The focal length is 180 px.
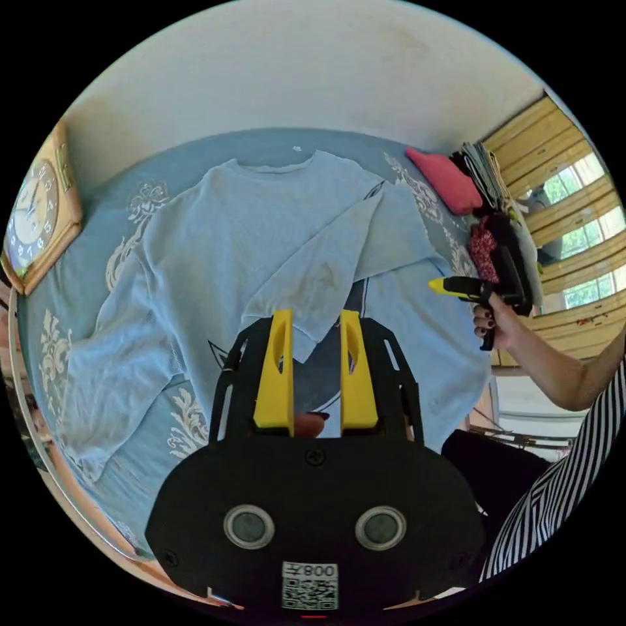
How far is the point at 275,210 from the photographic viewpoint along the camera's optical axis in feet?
1.019

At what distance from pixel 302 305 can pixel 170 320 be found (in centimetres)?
21.0

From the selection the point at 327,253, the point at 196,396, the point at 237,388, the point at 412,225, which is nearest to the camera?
the point at 237,388

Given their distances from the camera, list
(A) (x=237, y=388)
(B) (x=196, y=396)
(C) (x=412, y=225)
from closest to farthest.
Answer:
(A) (x=237, y=388) → (B) (x=196, y=396) → (C) (x=412, y=225)

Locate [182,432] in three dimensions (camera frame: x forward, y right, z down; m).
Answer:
(0.212, -0.218, 0.183)

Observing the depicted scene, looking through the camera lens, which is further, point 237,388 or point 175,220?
point 175,220

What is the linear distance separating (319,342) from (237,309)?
140 mm

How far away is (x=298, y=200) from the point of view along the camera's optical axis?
329 mm

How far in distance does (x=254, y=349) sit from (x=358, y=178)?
514 mm

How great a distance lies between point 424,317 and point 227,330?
1.373ft

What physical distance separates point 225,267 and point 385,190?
0.485m

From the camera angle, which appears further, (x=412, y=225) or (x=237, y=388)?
(x=412, y=225)

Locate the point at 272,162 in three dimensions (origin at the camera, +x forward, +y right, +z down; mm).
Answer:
(329, -105, -367)

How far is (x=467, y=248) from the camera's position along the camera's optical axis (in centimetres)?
56.2

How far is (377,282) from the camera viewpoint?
0.366 m

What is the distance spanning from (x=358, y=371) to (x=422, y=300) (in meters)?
0.407

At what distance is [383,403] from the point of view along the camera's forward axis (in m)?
0.067

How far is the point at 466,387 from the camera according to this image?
0.407 m

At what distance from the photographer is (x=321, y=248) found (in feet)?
1.076

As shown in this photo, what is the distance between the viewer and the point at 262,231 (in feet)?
0.975

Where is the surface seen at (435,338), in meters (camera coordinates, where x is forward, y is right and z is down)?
(0.402, 0.301, 0.049)

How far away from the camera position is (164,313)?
0.721ft

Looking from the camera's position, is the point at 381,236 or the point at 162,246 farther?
the point at 381,236
